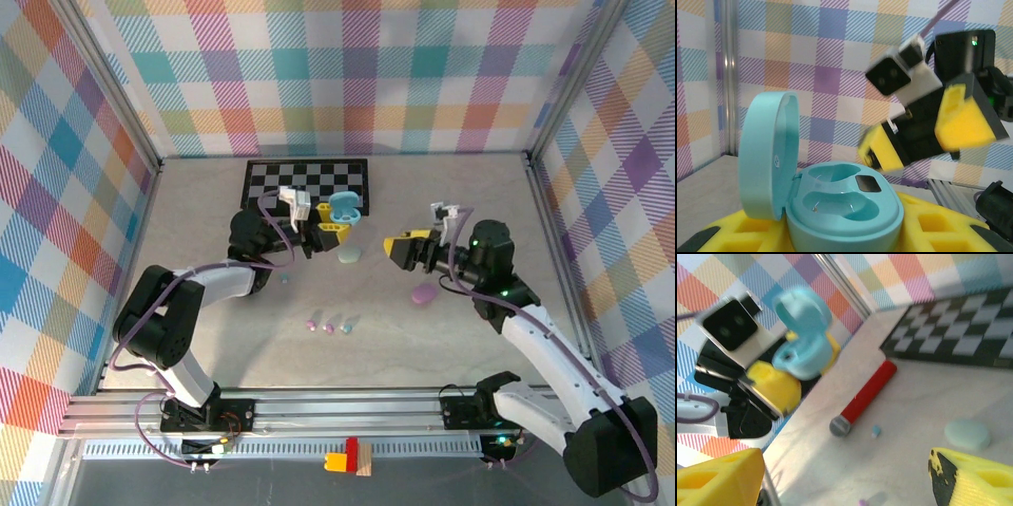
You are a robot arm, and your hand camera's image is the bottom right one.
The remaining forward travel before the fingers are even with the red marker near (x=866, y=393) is 374 mm.
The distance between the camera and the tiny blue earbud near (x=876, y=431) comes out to 440 mm.
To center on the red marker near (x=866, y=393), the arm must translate right.
